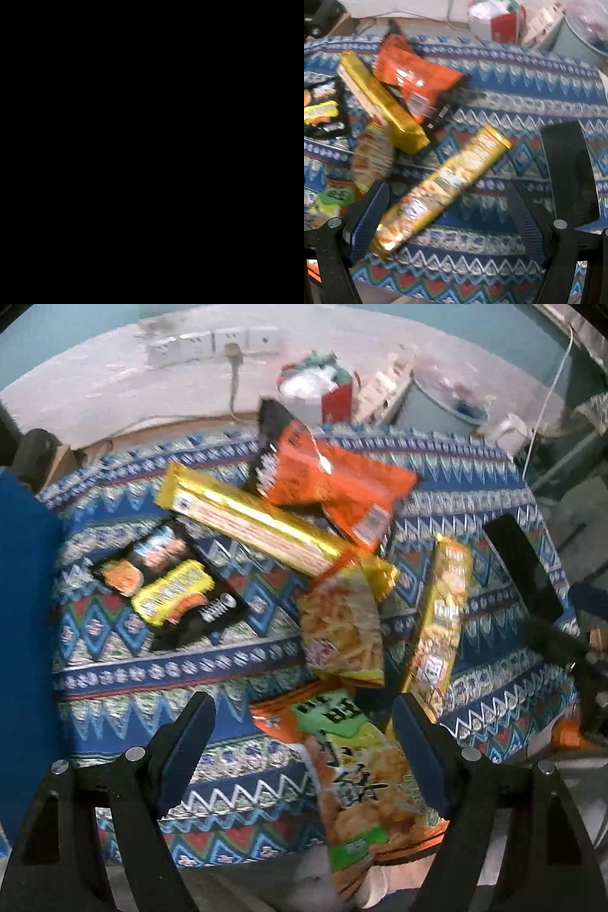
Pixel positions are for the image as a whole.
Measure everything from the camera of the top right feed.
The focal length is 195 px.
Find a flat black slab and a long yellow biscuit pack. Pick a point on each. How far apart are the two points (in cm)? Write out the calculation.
Flat black slab: at (569, 173), depth ≈ 23.3 cm
Long yellow biscuit pack: at (442, 186), depth ≈ 22.0 cm
Offset across the image ≈ 17.7 cm
Depth offset = 23.3 - 22.0 = 1.3 cm
Total distance = √(offset across the image² + depth offset²) = √(17.7² + 1.3²) = 17.7 cm
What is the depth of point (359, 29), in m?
0.885
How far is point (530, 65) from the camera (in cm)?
29.2
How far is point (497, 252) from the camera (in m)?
0.206
